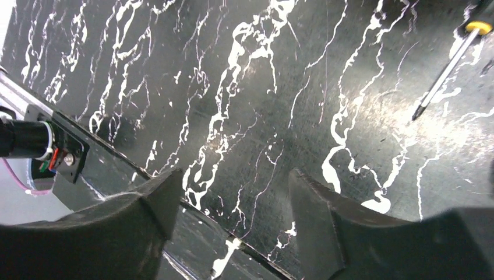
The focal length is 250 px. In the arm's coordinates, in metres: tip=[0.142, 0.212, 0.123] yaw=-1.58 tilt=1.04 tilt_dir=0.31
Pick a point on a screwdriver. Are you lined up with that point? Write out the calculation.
Screwdriver: pixel (480, 20)
Where the gripper would land if lowered vertically: (292, 169)
Gap right in the picture ≈ 0.146 m
Gap up in the picture ≈ 0.105 m
Picture right, in the arm's axes = (cos(yaw), sin(yaw)) = (cos(-1.58), sin(-1.58)) = (-0.009, -1.000)
Picture up, in the arm's axes = (-sin(yaw), cos(yaw)) = (1.000, -0.009)
Move = gap right × picture right + gap up × picture up = 0.146 × (-0.009, -1.000) + 0.105 × (1.000, -0.009) = (0.104, -0.147) m
New position = tip + move = (0.142, 0.212) + (0.104, -0.147) = (0.246, 0.065) m
Distance to move = √(0.104² + (-0.147)²) = 0.180 m
Lined up (within 0.02 m)? 0.180 ≥ 0.02, so no
